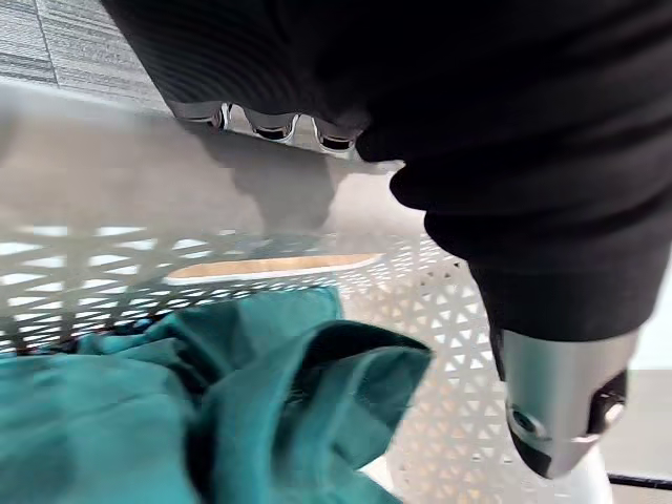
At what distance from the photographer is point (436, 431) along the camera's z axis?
0.245 meters

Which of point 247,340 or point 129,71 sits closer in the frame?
point 247,340

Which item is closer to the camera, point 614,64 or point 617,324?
point 614,64

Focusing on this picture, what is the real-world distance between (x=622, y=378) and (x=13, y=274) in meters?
0.139

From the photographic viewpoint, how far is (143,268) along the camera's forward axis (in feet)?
0.292

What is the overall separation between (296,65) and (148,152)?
0.034m

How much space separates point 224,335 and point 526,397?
125mm

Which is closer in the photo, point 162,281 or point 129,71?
point 162,281

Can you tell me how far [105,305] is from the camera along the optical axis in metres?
0.112

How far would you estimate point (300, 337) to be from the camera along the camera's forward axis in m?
0.110

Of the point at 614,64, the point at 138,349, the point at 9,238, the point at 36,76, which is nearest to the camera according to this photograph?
the point at 614,64

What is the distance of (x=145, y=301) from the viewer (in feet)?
0.408

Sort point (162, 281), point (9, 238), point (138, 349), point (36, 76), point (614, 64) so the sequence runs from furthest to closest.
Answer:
point (36, 76) > point (138, 349) > point (162, 281) > point (9, 238) > point (614, 64)

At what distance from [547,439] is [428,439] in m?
0.190

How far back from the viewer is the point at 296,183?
0.090 m

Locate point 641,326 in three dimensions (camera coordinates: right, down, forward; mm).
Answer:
(58, 12, 62)

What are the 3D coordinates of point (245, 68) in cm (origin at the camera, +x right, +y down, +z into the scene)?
(-2.0, -4.0, 6.5)

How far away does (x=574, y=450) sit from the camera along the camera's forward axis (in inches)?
3.28

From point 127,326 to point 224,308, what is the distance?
42 millimetres

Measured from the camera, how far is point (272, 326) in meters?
0.168

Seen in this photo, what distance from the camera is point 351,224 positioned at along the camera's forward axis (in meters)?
0.103

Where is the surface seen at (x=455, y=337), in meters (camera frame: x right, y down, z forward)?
(0.077, 0.052, 0.222)

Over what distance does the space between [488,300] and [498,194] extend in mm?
29
